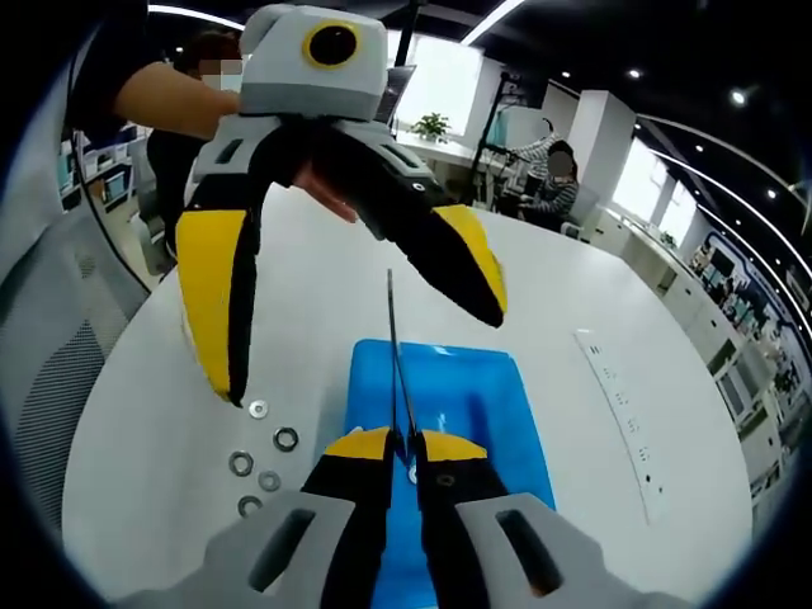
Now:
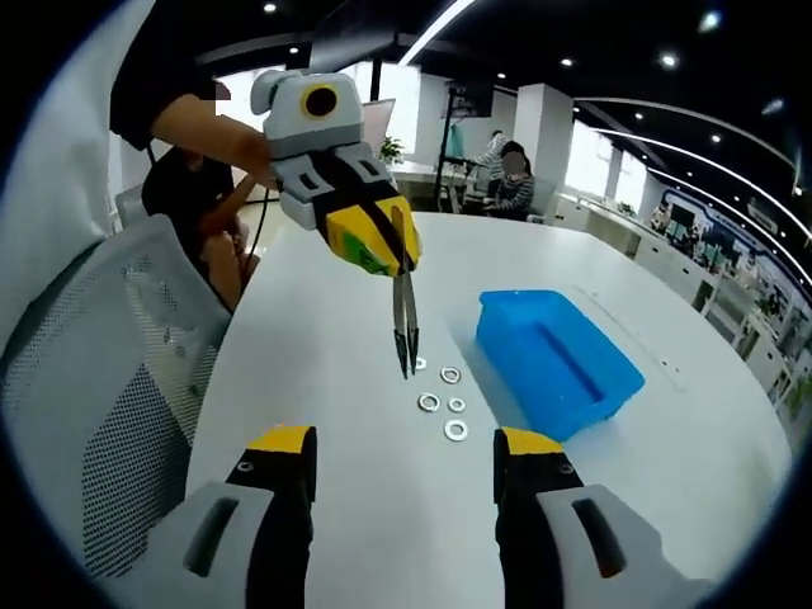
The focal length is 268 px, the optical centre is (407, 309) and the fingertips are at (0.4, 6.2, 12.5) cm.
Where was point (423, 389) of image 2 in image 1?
[244, 444]
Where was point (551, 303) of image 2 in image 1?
[497, 370]
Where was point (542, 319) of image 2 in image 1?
[480, 389]
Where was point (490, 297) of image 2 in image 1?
[374, 347]
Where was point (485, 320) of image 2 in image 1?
[357, 379]
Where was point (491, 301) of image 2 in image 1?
[375, 353]
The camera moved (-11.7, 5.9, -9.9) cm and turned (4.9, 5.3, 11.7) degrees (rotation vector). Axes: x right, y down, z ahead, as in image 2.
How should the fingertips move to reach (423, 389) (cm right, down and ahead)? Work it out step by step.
Same point in image 1: (244, 444)
Lens distortion: too large to triangulate
Estimated depth: about 22.5 cm
Right of the camera: about 1.4 cm
Down from the camera: about 6.9 cm
Offset = (right, down, depth) - fingertips = (1.4, 6.9, 22.5) - (0.4, 6.2, 12.5) = (1.0, 0.7, 10.0) cm
Between the fingers? no
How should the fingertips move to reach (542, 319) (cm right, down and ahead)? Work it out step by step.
Same point in image 1: (480, 389)
Lens distortion: small
Corrected for the turn = (480, 389) rotated by (-4.9, -5.3, -11.7) degrees = (473, 398)
Parallax in y = 398 - 319 = 79 px
Pixels from centre = 398 - 309 = 89 px
Depth = (focal length * move down - pixels from centre * move ahead) / parallax = (268 * 5.9 - 89 * (-9.9)) / 79 = (1581.2 - (-881.1)) / 79 = 2462.3 / 79 = 31.2 cm
Right of the camera: about 17.3 cm
Down from the camera: about 1.2 cm
Offset = (right, down, depth) - fingertips = (17.3, 1.2, 31.2) - (0.4, 6.2, 12.5) = (16.9, -5.0, 18.7) cm
Between the fingers? no
